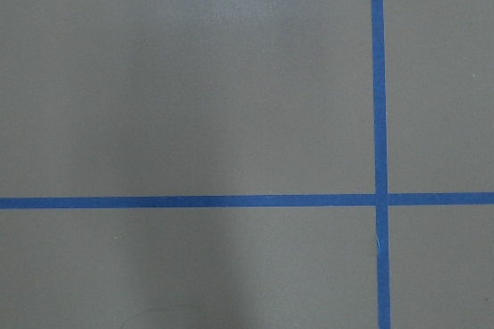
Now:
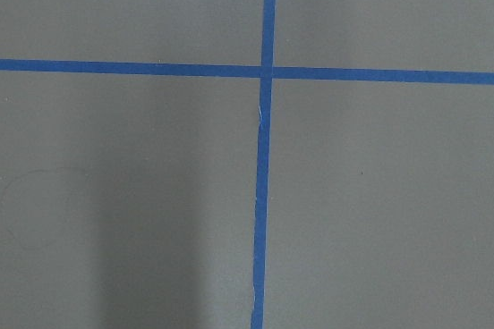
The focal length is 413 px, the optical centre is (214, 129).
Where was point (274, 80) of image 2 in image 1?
[390, 207]
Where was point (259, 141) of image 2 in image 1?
[378, 271]
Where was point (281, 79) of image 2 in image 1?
[398, 206]
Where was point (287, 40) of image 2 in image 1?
[401, 166]
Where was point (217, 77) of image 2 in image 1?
[331, 207]
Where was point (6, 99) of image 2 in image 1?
[114, 238]
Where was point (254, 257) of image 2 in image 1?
out of view
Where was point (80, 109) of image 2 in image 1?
[191, 245]
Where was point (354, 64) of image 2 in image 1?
[473, 188]
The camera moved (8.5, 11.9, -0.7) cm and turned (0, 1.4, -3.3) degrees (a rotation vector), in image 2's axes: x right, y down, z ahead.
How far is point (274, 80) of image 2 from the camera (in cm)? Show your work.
Same point in image 1: (390, 207)
Lens distortion: small
With the camera's turn undone = (390, 207) rotated by (0, -1.4, 3.3) degrees = (373, 216)
Parallax in y = 216 − 80 = 136 px
Pixels from centre = 216 − 129 = 87 px
Depth = (focal length × move down − pixels from centre × move ahead) ÷ parallax = (413 × 11.9 − 87 × (-0.7)) ÷ 136 = (4914.7 − (-60.9)) ÷ 136 = 4975.6 ÷ 136 = 36.6 cm
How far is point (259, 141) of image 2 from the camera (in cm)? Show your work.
Same point in image 1: (378, 271)
Lens distortion: small
With the camera's turn undone = (378, 271) rotated by (0, -1.4, 3.3) degrees = (358, 279)
Parallax in y = 279 − 141 = 138 px
Pixels from centre = 279 − 129 = 150 px
Depth = (focal length × move down − pixels from centre × move ahead) ÷ parallax = (413 × 11.9 − 150 × (-0.7)) ÷ 138 = (4914.7 − (-105)) ÷ 138 = 5019.7 ÷ 138 = 36.4 cm
